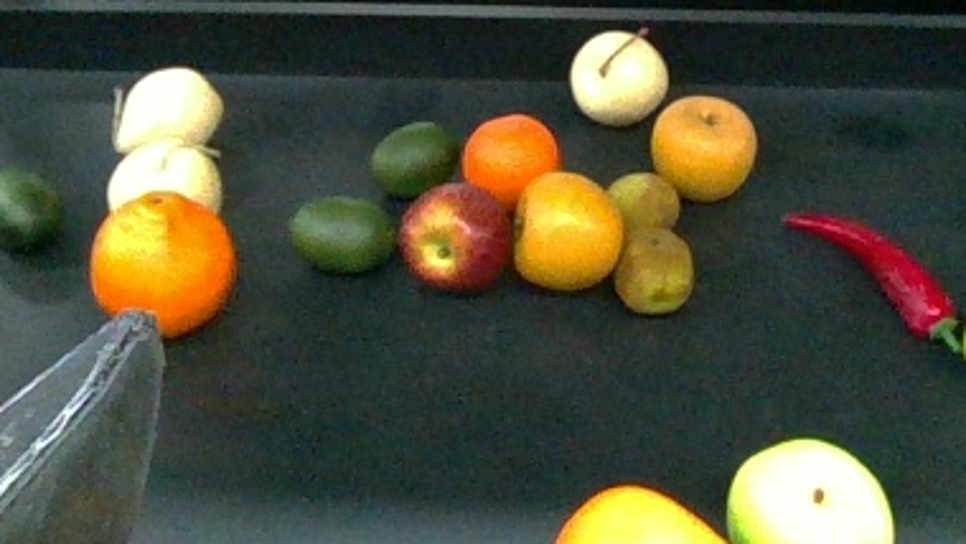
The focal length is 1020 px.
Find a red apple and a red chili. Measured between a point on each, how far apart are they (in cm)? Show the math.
Red apple: pixel (456, 237), depth ≈ 70.9 cm
Red chili: pixel (878, 268), depth ≈ 74.5 cm
Offset across the image ≈ 31.1 cm
Depth offset = 74.5 - 70.9 = 3.6 cm
Total distance = √(offset across the image² + depth offset²) = √(31.1² + 3.6²) = 31.3 cm
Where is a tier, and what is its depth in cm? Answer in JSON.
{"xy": [430, 469], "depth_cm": 60.8}
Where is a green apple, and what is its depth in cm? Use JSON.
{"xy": [812, 524], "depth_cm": 50.4}
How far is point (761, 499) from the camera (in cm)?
51.9
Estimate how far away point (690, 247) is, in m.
0.781
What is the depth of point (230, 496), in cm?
59.3
